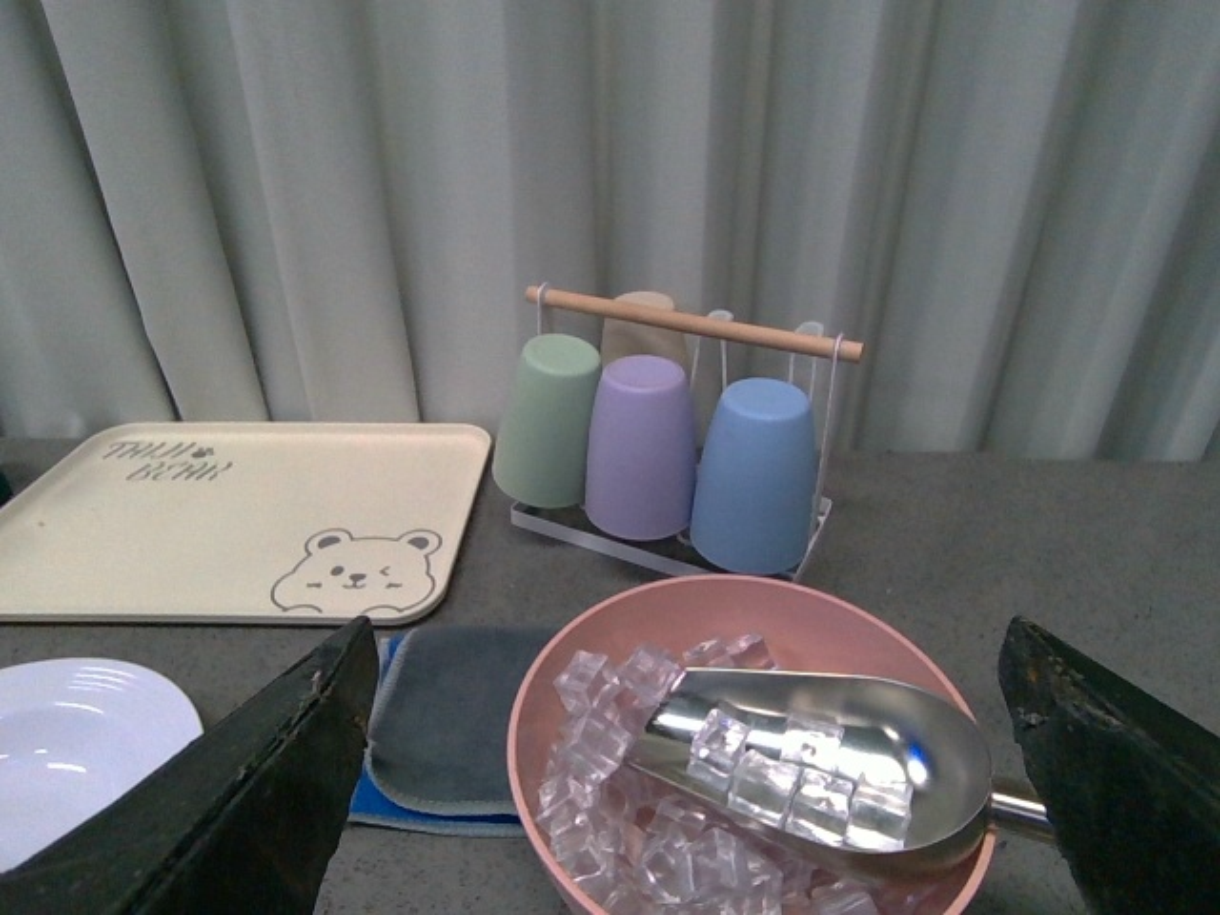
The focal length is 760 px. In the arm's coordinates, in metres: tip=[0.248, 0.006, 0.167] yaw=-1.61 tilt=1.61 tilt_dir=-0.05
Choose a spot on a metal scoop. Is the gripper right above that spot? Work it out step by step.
Metal scoop: at (896, 725)
Going straight down, the gripper lands: below the picture
Error right in the picture: about 0.107 m
Error up in the picture: about 0.151 m
Picture right, in the arm's axes = (cos(yaw), sin(yaw)) = (cos(-1.61), sin(-1.61)) = (-0.039, -0.999)
Picture up, in the arm's axes = (-sin(yaw), cos(yaw)) = (0.999, -0.039)
Move = error right * picture right + error up * picture up = 0.107 * (-0.039, -0.999) + 0.151 * (0.999, -0.039) = (0.147, -0.113) m
Goal = tip + move = (0.248, 0.006) + (0.147, -0.113) = (0.395, -0.107) m
Length of the move = sqrt(0.147^2 + (-0.113)^2) = 0.185 m
Lined up (within 0.02 m)? 0.185 >= 0.02, so no
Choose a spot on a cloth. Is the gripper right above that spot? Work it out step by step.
Cloth: at (433, 776)
Going straight down, the gripper lands: below the picture
Error right in the picture: about -0.109 m
Error up in the picture: about 0.199 m
Picture right, in the arm's axes = (cos(yaw), sin(yaw)) = (cos(-1.61), sin(-1.61)) = (-0.039, -0.999)
Picture up, in the arm's axes = (-sin(yaw), cos(yaw)) = (0.999, -0.039)
Move = error right * picture right + error up * picture up = -0.109 * (-0.039, -0.999) + 0.199 * (0.999, -0.039) = (0.203, 0.101) m
Goal = tip + move = (0.248, 0.006) + (0.203, 0.101) = (0.451, 0.107) m
Length of the move = sqrt(0.203^2 + 0.101^2) = 0.227 m
Lined up (within 0.02 m)? 0.227 >= 0.02, so no
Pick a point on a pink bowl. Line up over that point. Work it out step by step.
Pink bowl: at (811, 630)
Going straight down, the gripper lands: below the picture
Error right in the picture: about 0.091 m
Error up in the picture: about 0.233 m
Picture right, in the arm's axes = (cos(yaw), sin(yaw)) = (cos(-1.61), sin(-1.61)) = (-0.039, -0.999)
Picture up, in the arm's axes = (-sin(yaw), cos(yaw)) = (0.999, -0.039)
Move = error right * picture right + error up * picture up = 0.091 * (-0.039, -0.999) + 0.233 * (0.999, -0.039) = (0.229, -0.100) m
Goal = tip + move = (0.248, 0.006) + (0.229, -0.100) = (0.477, -0.094) m
Length of the move = sqrt(0.229^2 + (-0.100)^2) = 0.250 m
Lined up already (within 0.02 m)? 0.250 >= 0.02, so no
